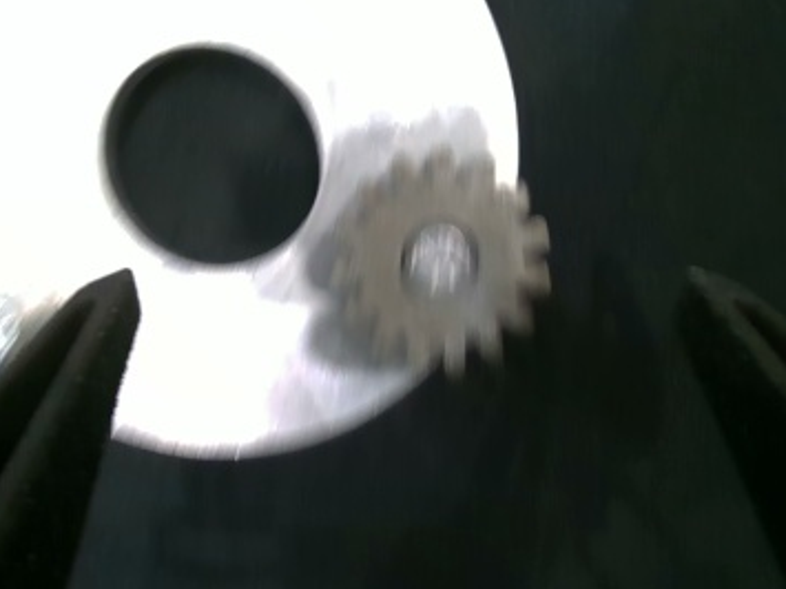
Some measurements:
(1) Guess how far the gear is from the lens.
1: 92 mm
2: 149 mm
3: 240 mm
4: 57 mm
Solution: 2
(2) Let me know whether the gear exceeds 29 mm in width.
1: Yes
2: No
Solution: 1
